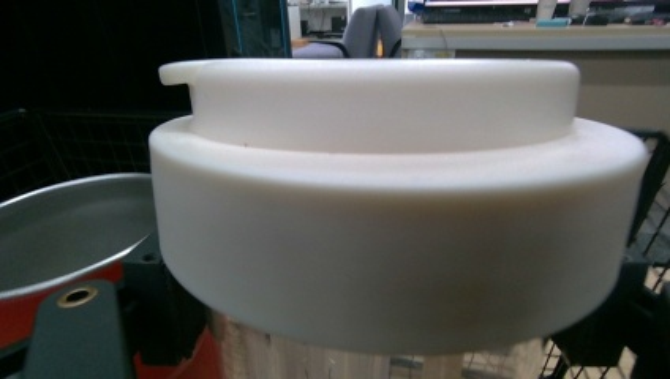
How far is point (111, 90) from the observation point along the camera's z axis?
1.199 m

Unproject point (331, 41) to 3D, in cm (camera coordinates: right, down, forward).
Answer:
(-2.9, -130.0, 302.3)

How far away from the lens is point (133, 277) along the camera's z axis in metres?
0.072

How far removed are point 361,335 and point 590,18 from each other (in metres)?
1.628

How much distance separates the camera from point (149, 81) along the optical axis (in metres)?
1.189

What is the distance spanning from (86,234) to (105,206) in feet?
0.052

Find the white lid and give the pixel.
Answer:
(387, 229)

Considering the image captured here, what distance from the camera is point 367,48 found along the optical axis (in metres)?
3.100

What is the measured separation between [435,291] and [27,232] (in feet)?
0.594

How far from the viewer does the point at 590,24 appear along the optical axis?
1.201m

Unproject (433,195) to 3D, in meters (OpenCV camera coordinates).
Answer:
(0.013, 0.001, 0.044)

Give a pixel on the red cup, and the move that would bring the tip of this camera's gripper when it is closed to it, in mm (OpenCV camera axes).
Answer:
[54,237], offset (-138, 16, 45)

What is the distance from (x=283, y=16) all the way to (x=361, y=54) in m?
1.590

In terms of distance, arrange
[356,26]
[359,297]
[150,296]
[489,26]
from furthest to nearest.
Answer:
[356,26]
[489,26]
[150,296]
[359,297]

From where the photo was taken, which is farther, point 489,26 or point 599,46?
point 489,26

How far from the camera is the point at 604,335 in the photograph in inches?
2.85

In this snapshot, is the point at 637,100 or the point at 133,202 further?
the point at 637,100

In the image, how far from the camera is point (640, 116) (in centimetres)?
121.2

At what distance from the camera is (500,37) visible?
1.180 meters
